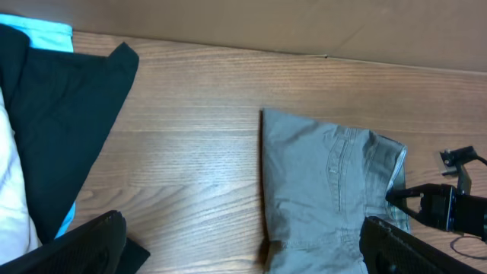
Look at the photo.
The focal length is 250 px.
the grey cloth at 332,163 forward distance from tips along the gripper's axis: 32 cm.
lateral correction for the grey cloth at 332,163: Right: 16 cm.
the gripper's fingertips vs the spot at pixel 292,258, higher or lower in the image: Higher.
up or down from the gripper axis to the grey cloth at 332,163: Down.
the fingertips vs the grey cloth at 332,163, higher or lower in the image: Lower.
